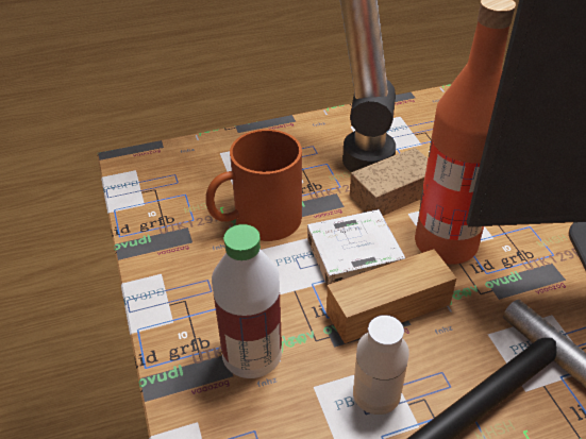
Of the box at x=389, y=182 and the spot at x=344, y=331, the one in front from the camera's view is the spot at x=344, y=331.
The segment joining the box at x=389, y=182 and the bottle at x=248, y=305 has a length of 0.303 metres.
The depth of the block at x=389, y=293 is 0.670 metres.
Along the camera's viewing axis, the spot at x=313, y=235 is 0.759 metres out.
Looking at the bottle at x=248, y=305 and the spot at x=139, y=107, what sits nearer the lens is the bottle at x=248, y=305.
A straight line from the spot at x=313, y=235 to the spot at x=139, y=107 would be 1.854 metres long.
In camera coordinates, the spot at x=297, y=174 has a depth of 0.742 metres.
